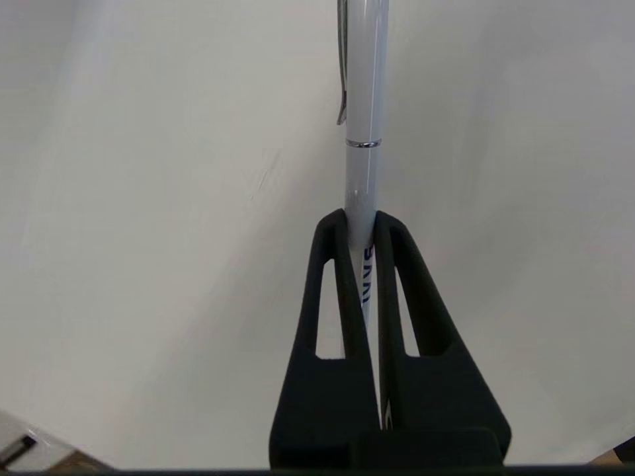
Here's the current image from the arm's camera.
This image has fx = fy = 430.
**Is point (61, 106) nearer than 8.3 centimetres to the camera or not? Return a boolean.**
False

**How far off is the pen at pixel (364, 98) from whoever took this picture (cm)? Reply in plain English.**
From the lens, the pen at pixel (364, 98) is about 10.5 centimetres away.

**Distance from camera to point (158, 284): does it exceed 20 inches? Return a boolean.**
False

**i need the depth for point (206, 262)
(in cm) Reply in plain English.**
Point (206, 262) is at a depth of 22.7 centimetres.

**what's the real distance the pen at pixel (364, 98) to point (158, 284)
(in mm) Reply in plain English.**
The pen at pixel (364, 98) and point (158, 284) sit about 176 millimetres from each other.

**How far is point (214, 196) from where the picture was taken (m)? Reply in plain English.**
The depth of point (214, 196) is 0.210 metres.

